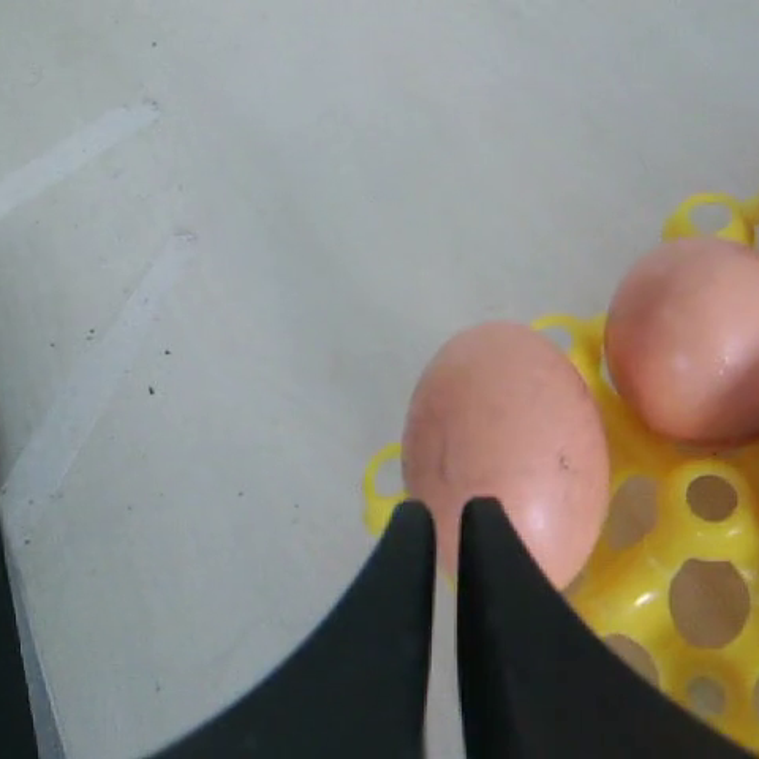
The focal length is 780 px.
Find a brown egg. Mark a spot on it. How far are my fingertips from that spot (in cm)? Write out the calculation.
Where the fingertips would meet: pixel (448, 555), depth ≈ 12.0 cm
Brown egg: pixel (500, 435), depth ≈ 14.0 cm
Ahead = object depth − fingertip depth = 14.0 − 12.0 = 2.0 cm
Right of the fingertips ≈ 0.9 cm
Down from the fingertips ≈ -1.6 cm
Total distance = √(ahead² + right² + down²) = √(2.0² + 0.9² + (-1.6)²) = 2.7 cm
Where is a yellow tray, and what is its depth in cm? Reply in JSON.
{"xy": [709, 601], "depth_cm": 17.0}
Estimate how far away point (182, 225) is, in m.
0.282
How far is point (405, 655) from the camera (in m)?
0.076
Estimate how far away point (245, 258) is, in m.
0.269
